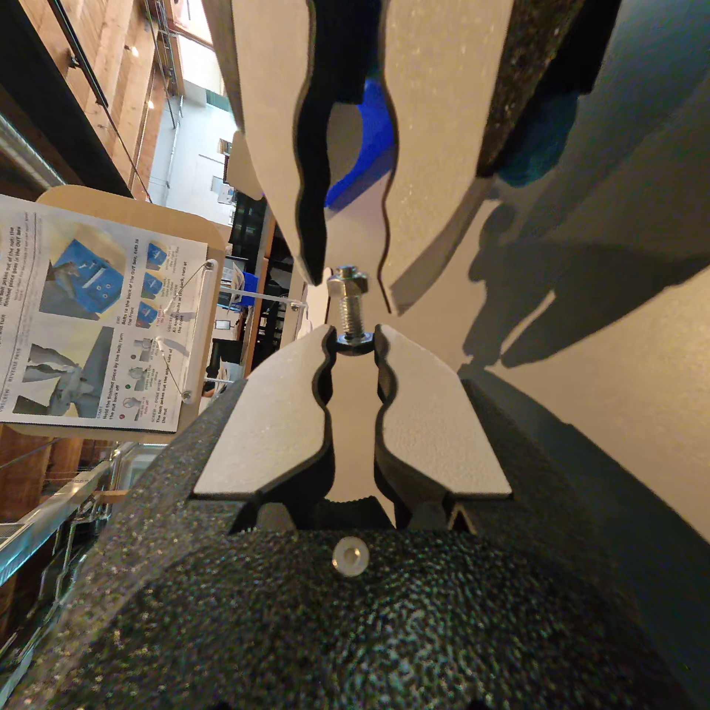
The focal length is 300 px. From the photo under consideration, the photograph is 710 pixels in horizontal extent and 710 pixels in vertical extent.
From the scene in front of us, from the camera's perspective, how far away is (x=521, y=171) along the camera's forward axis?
8.2cm

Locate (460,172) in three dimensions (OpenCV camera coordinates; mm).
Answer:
(25, -44, 72)

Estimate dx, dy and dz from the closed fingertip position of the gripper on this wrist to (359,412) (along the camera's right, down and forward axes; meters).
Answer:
(0.004, 0.062, 0.119)

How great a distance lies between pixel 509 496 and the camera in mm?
62

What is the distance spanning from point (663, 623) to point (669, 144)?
137 millimetres

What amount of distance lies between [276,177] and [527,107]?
7.4cm

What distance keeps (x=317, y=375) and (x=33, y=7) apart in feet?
19.25

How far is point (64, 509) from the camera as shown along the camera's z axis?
4.17 m

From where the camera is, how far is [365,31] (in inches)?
3.56

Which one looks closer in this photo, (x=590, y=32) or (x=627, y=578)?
(x=590, y=32)

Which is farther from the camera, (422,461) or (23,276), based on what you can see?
(23,276)

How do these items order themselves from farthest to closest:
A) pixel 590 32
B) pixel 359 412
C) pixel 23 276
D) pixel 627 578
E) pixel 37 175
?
pixel 37 175
pixel 23 276
pixel 359 412
pixel 627 578
pixel 590 32

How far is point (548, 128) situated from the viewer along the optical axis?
2.92 inches

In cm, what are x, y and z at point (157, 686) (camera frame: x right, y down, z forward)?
(-2.4, 4.1, 3.7)

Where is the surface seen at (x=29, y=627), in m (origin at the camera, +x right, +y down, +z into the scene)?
(-4.684, 3.923, 4.285)

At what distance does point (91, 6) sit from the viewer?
4153 millimetres

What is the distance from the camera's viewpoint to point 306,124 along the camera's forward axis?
89mm

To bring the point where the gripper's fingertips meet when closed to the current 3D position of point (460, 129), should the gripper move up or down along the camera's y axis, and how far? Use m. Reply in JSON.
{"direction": "up", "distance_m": 0.039}

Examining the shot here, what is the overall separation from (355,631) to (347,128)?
0.15 meters

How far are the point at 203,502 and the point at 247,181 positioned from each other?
2.20 metres

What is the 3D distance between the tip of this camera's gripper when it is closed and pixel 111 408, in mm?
439

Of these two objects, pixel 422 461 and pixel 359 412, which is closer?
pixel 422 461

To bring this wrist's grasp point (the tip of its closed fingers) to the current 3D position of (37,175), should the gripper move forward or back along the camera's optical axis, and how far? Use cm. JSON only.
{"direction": "forward", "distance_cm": 264.4}

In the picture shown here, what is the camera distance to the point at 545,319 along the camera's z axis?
12.0 centimetres

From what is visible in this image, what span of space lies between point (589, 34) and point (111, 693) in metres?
0.14

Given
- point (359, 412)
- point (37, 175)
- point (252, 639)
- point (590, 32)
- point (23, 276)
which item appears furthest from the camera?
point (37, 175)

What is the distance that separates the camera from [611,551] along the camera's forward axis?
0.293 ft
